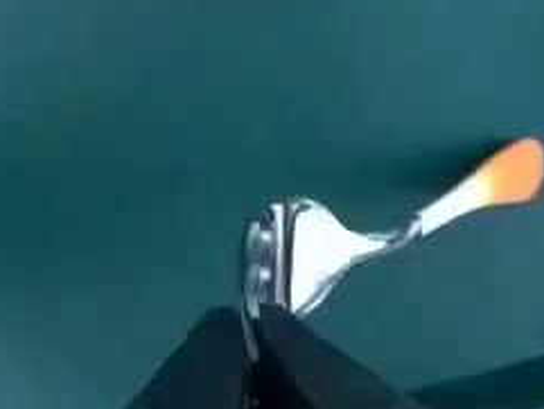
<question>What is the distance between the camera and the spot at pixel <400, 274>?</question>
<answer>25.4 centimeters</answer>
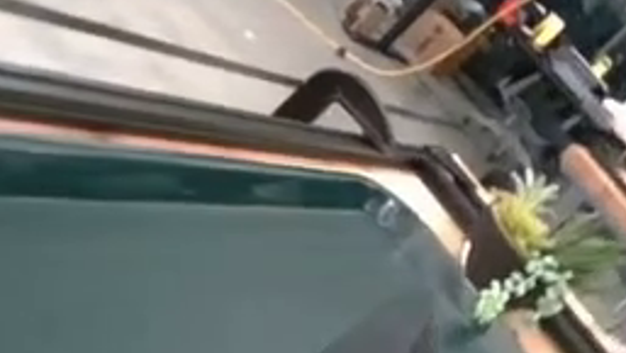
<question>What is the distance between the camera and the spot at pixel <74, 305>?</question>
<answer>34.9 centimeters</answer>
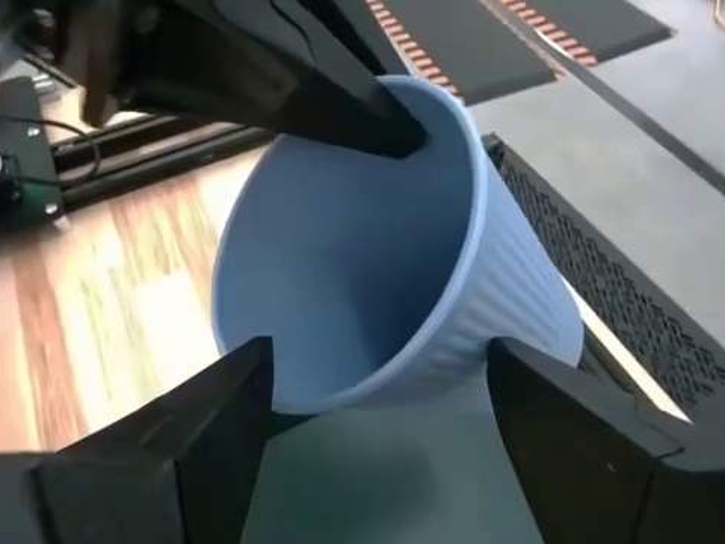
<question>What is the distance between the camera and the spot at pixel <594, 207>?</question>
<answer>156.0 centimeters</answer>
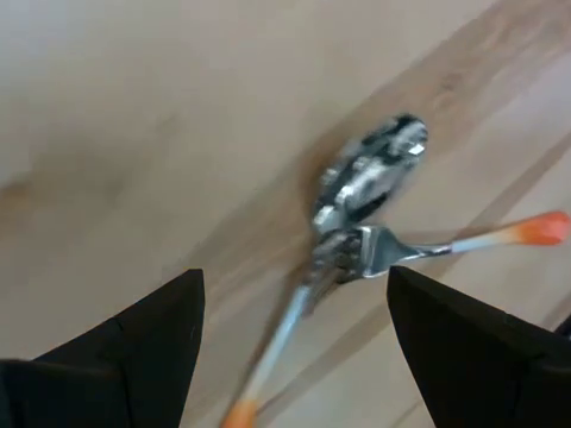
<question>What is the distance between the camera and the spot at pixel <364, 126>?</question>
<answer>15.5 centimeters</answer>
